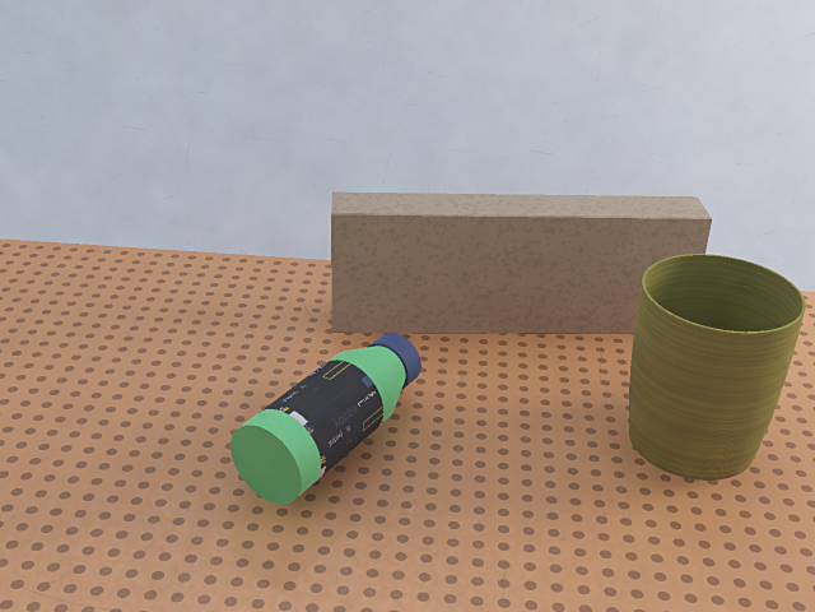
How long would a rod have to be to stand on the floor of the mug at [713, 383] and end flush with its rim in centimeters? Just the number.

8.7

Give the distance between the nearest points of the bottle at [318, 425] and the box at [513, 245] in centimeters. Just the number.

5.0

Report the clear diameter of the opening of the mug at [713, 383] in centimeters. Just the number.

7.5

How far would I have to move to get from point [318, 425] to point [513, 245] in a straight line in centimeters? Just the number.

17.9

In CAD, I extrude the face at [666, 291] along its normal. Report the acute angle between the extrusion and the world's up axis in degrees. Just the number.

89

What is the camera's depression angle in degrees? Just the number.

30

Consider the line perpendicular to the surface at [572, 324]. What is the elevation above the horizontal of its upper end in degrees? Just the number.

0

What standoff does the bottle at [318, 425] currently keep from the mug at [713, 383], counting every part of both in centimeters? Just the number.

11.0

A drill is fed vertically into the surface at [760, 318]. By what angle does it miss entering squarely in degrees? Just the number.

88

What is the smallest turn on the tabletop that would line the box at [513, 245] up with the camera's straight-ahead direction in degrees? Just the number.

86

